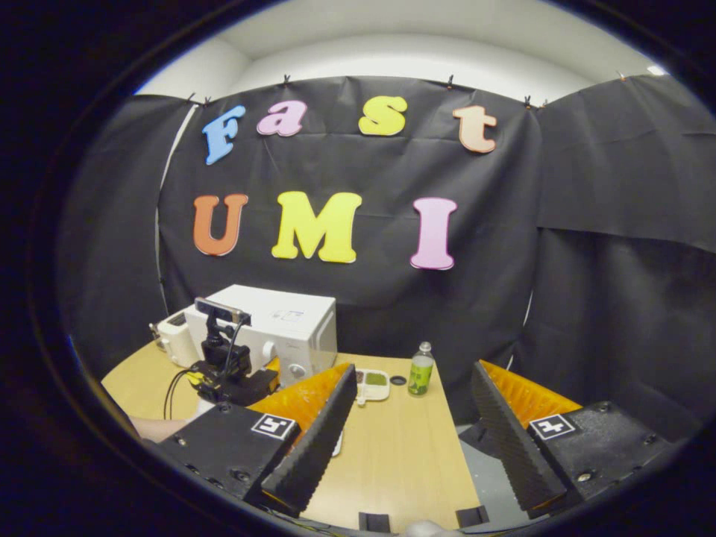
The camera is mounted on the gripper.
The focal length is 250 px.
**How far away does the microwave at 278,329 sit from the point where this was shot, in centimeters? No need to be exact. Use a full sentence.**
From the viewpoint of this photo, the microwave at 278,329 is 56 centimeters away.

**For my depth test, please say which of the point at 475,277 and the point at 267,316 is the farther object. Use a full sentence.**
Depth comparison of the point at 475,277 and the point at 267,316: the farther is the point at 475,277.

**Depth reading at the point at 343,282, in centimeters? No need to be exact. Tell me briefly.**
The depth of the point at 343,282 is 96 centimeters.

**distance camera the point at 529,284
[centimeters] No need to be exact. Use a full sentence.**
Seen from the camera, the point at 529,284 lies at a depth of 79 centimeters.

